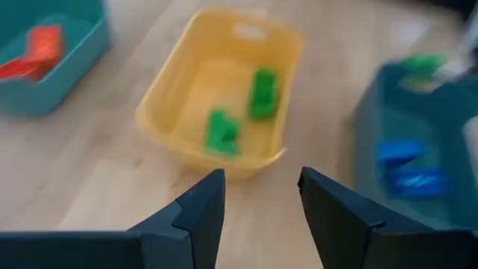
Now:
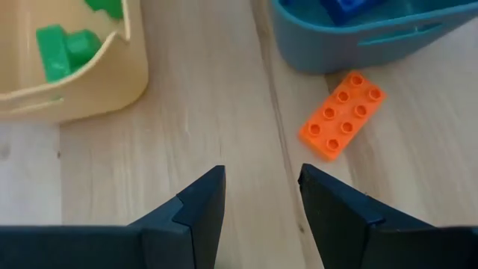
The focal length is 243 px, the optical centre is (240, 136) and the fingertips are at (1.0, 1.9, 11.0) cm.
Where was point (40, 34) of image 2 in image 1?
[216, 114]
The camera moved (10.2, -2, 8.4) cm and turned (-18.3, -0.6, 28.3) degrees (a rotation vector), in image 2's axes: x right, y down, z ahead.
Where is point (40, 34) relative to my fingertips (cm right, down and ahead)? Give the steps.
In image 1: (216, 114)
Lens distortion: small
Without the rotation = (216, 114) rotated by (18.3, 0.6, -28.3) degrees = (189, 49)
Parallax in x = 189 − 40 = 149 px
Pixels from centre = 189 − 240 = -51 px
Depth = (focal length × move right − pixels from centre × move ahead) / parallax = (243 × 10.2 − (-51) × 8.4) / 149 = (2478.6 − (-428.4)) / 149 = 2907 / 149 = 19.5 cm
Right of the camera ≈ -16.3 cm
Down from the camera ≈ -8.3 cm
From the fingertips = (right, down, depth) − fingertips = (-16.3, -8.3, 19.5) − (1.0, 1.9, 11.0) = (-17.3, -10.2, 8.5) cm
Between the fingers? no
